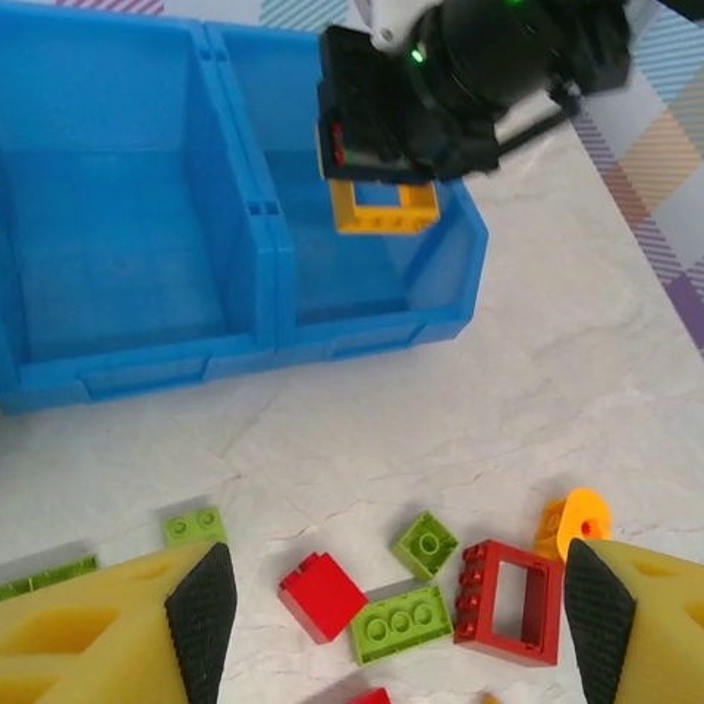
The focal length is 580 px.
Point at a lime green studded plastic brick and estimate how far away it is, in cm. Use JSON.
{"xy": [203, 524], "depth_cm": 33.0}
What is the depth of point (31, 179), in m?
0.418
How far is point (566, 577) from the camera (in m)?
0.093
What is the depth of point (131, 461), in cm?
35.4
